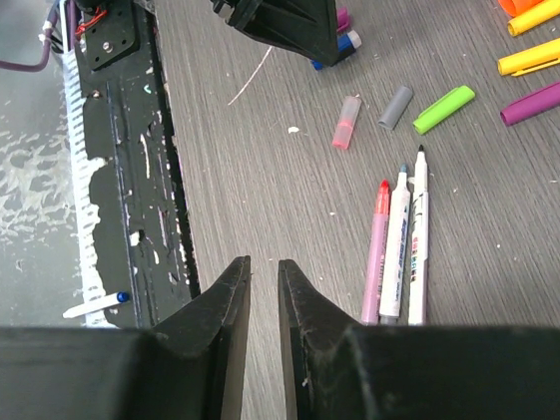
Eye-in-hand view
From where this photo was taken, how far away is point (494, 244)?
252 mm

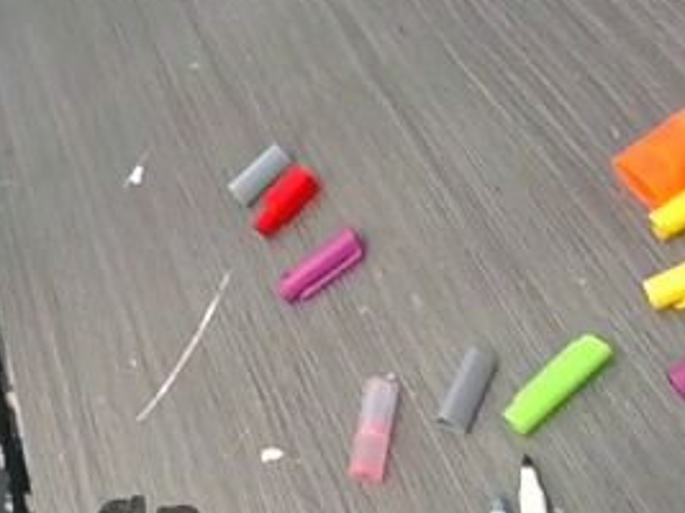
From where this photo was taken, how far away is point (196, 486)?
411 mm

